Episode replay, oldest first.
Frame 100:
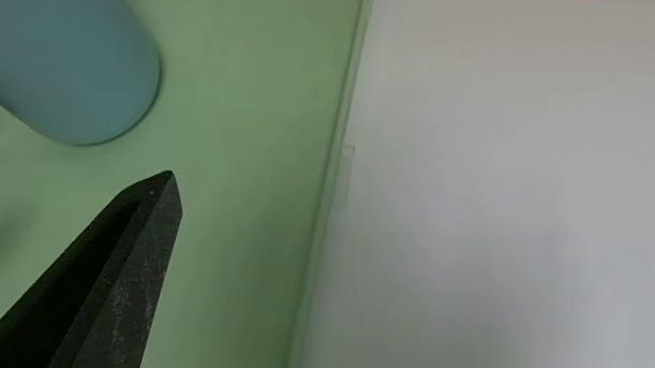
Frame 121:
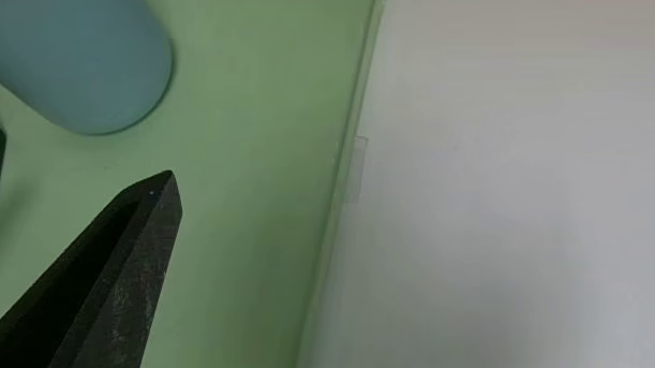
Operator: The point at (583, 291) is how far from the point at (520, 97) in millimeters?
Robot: 88
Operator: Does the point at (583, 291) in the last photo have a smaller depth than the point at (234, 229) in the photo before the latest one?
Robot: Yes.
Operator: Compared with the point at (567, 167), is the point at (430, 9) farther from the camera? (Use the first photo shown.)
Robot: Yes.
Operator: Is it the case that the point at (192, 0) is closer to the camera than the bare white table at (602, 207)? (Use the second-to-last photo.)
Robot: No.
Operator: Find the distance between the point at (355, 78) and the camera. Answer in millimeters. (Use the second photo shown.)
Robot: 314
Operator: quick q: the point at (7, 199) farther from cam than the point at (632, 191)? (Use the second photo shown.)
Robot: Yes.
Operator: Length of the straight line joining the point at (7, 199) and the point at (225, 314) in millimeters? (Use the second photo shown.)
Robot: 122
